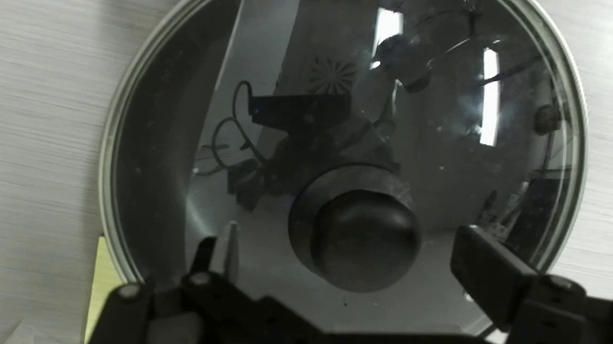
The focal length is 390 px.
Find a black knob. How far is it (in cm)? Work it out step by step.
Position in the image: (366, 227)
Opposite edges: (313, 232), (417, 251)
Span in pixels = sqrt((417 - 313)^2 + (251 - 232)^2) = 106 px
True span: about 4.5 cm
Distance from the camera = focal length * true span / span in pixels = 390 * 4.5 / 106 = 16.6 cm
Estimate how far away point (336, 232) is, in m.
0.164
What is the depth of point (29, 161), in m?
0.324
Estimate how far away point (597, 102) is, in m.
0.315
